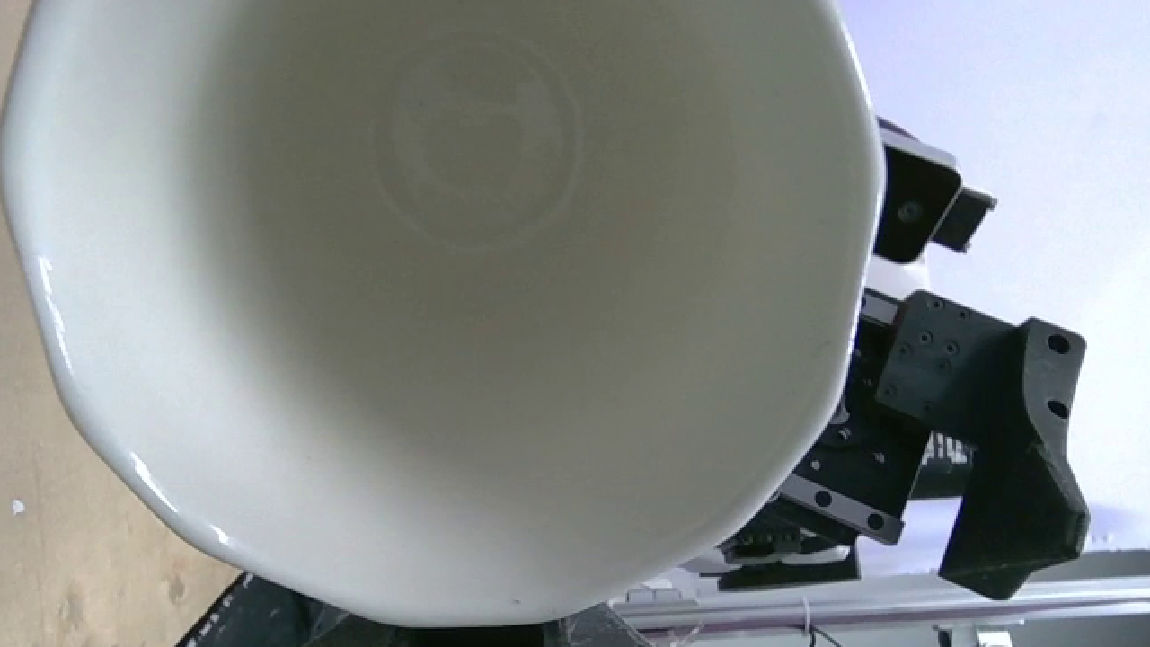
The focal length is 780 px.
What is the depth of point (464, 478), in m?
0.093
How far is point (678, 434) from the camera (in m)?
0.089
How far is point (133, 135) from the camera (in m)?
0.079
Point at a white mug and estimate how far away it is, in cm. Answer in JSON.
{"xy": [441, 225], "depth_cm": 10.2}
